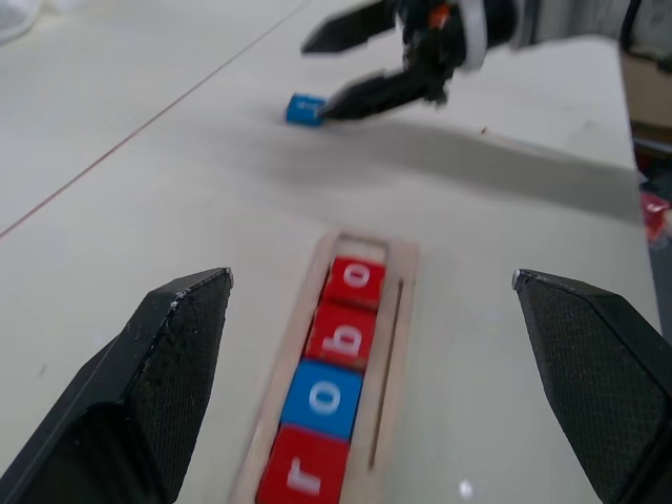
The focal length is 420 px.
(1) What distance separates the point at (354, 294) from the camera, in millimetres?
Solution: about 222 mm
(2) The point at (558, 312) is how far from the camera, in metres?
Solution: about 0.083 m
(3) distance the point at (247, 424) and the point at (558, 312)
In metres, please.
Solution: about 0.146 m
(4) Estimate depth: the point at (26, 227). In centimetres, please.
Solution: about 24.4 cm
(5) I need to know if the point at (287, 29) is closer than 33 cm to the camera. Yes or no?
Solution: no
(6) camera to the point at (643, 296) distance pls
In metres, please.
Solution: about 0.250 m
